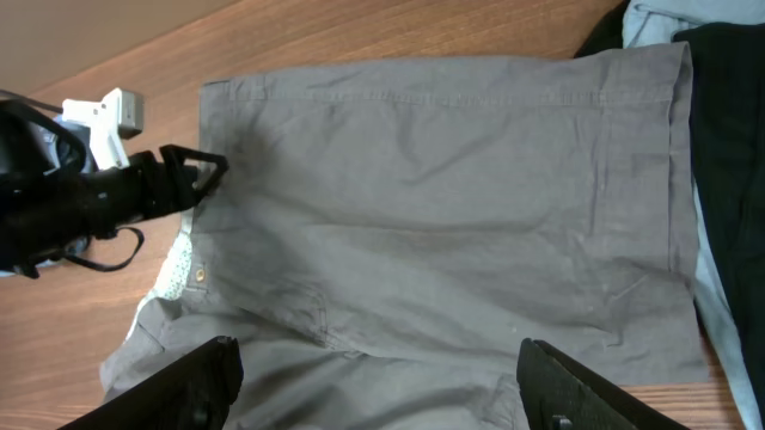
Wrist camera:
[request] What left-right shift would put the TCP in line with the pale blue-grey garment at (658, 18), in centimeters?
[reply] Right: 23.3 cm.
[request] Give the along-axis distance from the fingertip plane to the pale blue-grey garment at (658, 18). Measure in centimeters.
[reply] Approx. 29.2 cm.
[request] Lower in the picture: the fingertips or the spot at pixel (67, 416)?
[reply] The spot at pixel (67, 416).
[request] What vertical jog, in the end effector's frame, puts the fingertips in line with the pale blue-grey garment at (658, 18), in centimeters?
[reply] Up: 8.7 cm.
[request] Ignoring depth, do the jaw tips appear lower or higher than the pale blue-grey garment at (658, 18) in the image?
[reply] Lower.
